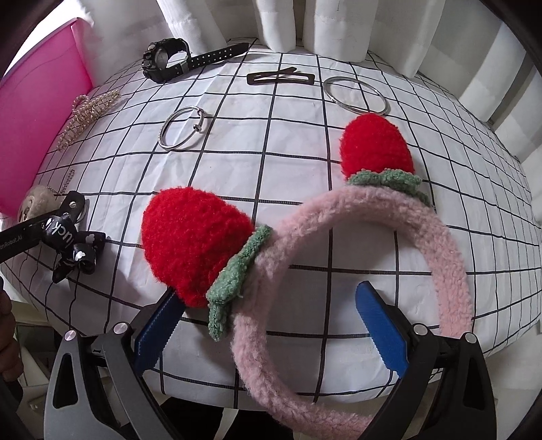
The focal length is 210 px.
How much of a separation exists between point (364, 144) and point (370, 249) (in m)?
0.064

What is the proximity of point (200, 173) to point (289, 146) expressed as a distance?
2.59 inches

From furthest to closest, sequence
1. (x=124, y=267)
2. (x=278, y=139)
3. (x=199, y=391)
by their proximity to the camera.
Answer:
(x=278, y=139) → (x=124, y=267) → (x=199, y=391)

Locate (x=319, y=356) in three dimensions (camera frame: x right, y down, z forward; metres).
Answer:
(0.026, 0.069, 0.098)

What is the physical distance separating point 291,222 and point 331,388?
0.319ft

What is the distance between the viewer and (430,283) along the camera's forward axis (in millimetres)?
109

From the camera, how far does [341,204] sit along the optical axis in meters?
0.099

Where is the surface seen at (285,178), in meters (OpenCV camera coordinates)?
(0.009, -0.034, 0.133)

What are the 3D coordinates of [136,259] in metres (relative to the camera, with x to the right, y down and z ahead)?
(-0.087, 0.018, 0.114)

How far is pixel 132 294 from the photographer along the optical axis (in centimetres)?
10.6

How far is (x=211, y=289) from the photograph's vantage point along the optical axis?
3.39 inches

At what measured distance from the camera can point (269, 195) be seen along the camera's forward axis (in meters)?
0.129

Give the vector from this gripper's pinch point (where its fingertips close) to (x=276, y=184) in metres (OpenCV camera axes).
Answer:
(0.002, -0.066, 0.003)

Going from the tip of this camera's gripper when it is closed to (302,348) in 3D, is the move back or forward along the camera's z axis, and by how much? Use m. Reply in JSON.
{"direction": "back", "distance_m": 0.030}

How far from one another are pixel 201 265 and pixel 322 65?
26.0 cm

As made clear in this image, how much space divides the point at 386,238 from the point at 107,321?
0.194 metres

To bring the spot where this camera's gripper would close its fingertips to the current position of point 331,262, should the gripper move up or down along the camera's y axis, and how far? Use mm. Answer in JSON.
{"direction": "up", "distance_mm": 18}

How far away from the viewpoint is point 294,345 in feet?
0.329

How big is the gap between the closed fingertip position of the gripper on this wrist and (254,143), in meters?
0.102

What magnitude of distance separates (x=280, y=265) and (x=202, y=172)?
87 millimetres

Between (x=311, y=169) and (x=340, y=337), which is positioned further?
(x=311, y=169)

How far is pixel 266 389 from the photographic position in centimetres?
7.6

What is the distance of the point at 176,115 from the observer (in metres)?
0.158

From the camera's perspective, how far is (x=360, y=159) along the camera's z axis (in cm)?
10.7

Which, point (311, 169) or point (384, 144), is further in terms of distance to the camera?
point (311, 169)

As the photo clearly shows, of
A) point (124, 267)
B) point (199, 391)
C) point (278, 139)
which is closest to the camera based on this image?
point (199, 391)
